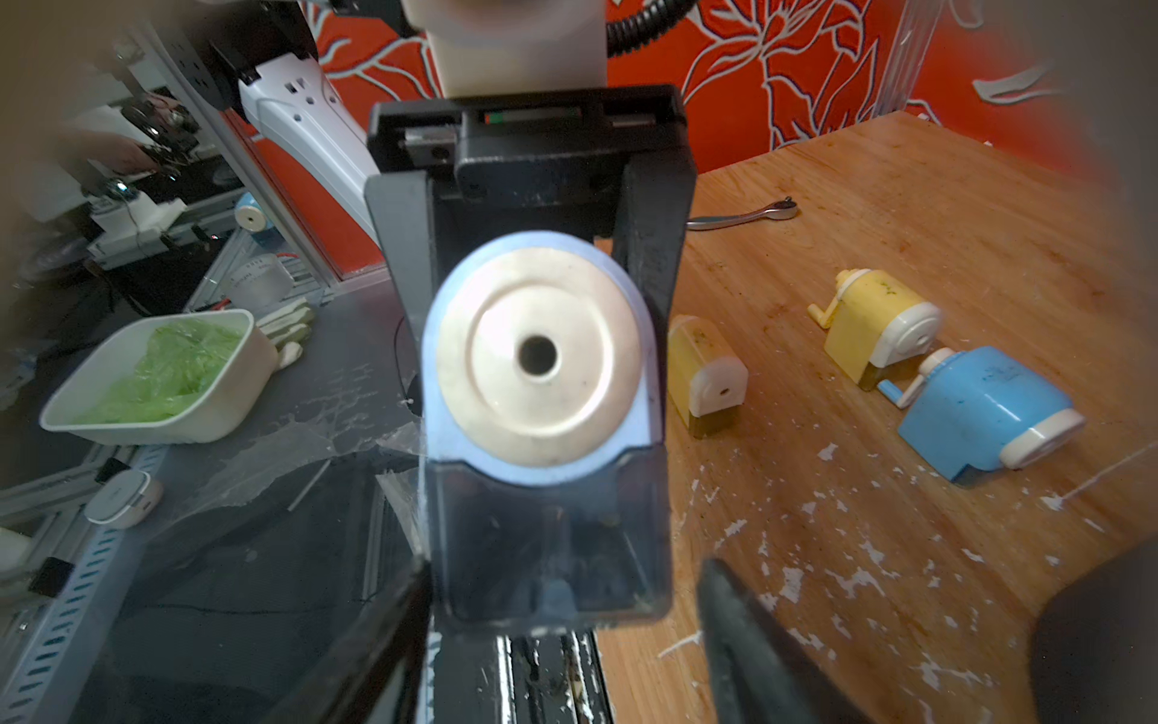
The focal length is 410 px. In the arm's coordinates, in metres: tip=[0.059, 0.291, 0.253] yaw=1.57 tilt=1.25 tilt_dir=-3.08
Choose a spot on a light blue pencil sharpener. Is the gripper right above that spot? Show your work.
Light blue pencil sharpener: at (991, 418)
Where the gripper would land: (569, 584)
Gap right in the picture ≈ 0.260 m
Gap up in the picture ≈ 0.136 m
Picture right, in the arm's axes = (cos(yaw), sin(yaw)) = (cos(1.57), sin(1.57)) = (0.001, 1.000)
Picture up, in the arm's axes = (-sin(yaw), cos(yaw)) = (-1.000, 0.001)
Move = gap right × picture right + gap up × picture up = 0.260 × (0.001, 1.000) + 0.136 × (-1.000, 0.001) = (-0.136, 0.260) m
New position = tip + move = (0.059, 0.291) + (-0.136, 0.260) = (-0.077, 0.551) m
Length of the move = √((-0.136)² + 0.260²) = 0.293 m
Lined up (within 0.02 m)? 0.293 ≥ 0.02, so no
